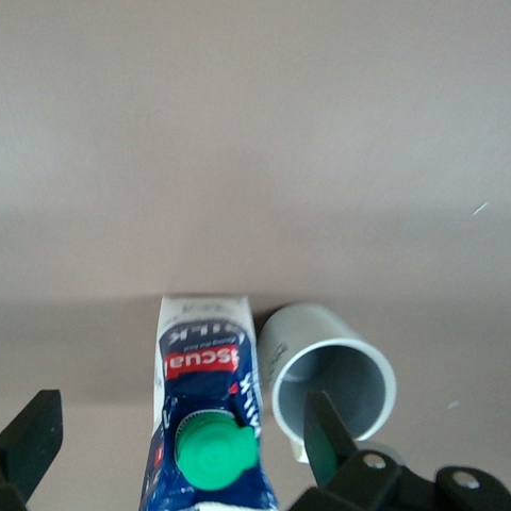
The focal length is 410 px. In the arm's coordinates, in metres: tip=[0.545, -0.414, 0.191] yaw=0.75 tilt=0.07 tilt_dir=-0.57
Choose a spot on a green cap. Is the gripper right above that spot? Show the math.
Green cap: at (216, 449)
Going straight down, the gripper lands at: (185, 383)
Offset right in the picture: about 0.013 m
Offset up in the picture: about -0.018 m
Picture right, in the arm's axes = (cos(yaw), sin(yaw)) = (cos(0.75), sin(0.75)) = (0.732, 0.682)
Picture up, in the arm's axes = (-sin(yaw), cos(yaw)) = (-0.682, 0.732)
Move = offset right * picture right + offset up * picture up = 0.013 * (0.732, 0.682) + (-0.018) * (-0.682, 0.732) = (0.022, -0.004) m
Goal = tip + move = (0.545, -0.414) + (0.022, -0.004) = (0.567, -0.418) m
Length of the move = sqrt(0.022^2 + (-0.004)^2) = 0.022 m
Lined up (within 0.02 m)? 0.022 >= 0.02, so no
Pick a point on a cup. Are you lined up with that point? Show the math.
Cup: at (331, 357)
Going straight down, the gripper lands at: (185, 383)
Offset right in the picture: about 0.118 m
Offset up in the picture: about -0.052 m (measured in the arm's xy plane; from this camera angle, the point appears above the landing spot)
Picture right, in the arm's axes = (cos(yaw), sin(yaw)) = (cos(0.75), sin(0.75)) = (0.732, 0.682)
Picture up, in the arm's axes = (-sin(yaw), cos(yaw)) = (-0.682, 0.732)
Move = offset right * picture right + offset up * picture up = 0.118 * (0.732, 0.682) + (-0.052) * (-0.682, 0.732) = (0.122, 0.042) m
Goal = tip + move = (0.545, -0.414) + (0.122, 0.042) = (0.667, -0.372) m
Length of the move = sqrt(0.122^2 + 0.042^2) = 0.129 m
Lined up (within 0.02 m)? 0.129 >= 0.02, so no
